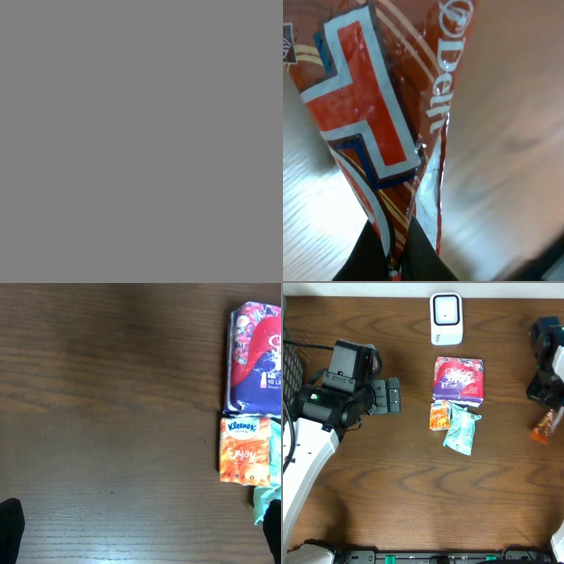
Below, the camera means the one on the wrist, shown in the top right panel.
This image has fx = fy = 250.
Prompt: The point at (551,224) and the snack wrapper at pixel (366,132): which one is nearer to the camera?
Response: snack wrapper at pixel (366,132)

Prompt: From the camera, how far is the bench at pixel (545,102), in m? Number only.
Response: 0.273

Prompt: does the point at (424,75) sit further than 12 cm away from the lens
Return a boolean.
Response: false

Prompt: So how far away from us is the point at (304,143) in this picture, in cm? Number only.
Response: 17.2

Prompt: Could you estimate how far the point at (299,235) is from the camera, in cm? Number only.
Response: 19.1

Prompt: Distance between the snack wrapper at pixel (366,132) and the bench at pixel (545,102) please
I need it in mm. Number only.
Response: 248

